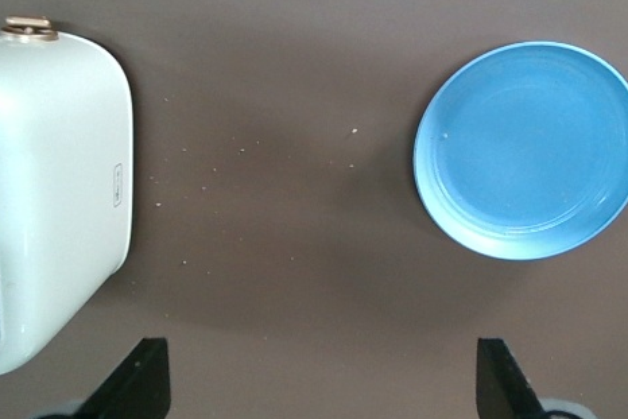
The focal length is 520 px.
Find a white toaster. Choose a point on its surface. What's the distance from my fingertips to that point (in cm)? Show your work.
Where the fingertips would meet: pixel (324, 348), depth ≈ 16.4 cm
White toaster: pixel (27, 101), depth ≈ 31.8 cm
Forward = object depth - fingertip depth = 31.8 - 16.4 = 15.4 cm
Right of the fingertips ≈ -19.2 cm
Down from the fingertips ≈ -9.2 cm
Total distance = √(forward² + right² + down²) = √(15.4² + (-19.2)² + (-9.2)²) = 26.3 cm
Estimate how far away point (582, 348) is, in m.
0.540
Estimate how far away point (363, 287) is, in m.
0.520
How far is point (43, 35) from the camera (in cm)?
39.8
